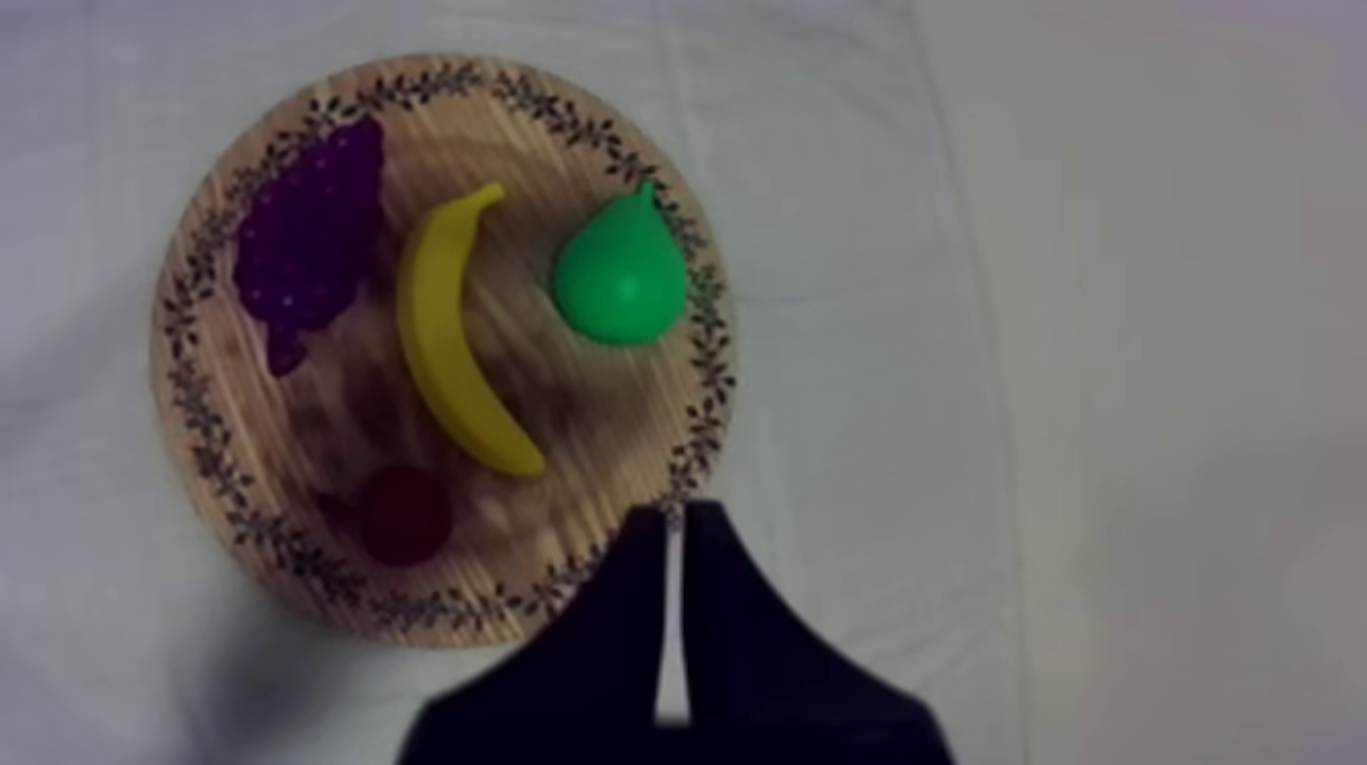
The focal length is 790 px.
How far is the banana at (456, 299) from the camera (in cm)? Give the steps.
True size ≈ 12.3 cm
Edge pixels: (442, 205), (481, 460)
Size in the image = sqrt((481 - 442)^2 + (460 - 205)^2) = 258 px
Distance = focal length * true size / size in the image = 790 * 12.3 / 258 = 37.7 cm
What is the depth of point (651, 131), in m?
0.428
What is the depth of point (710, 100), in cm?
44.3
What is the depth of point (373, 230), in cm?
34.0
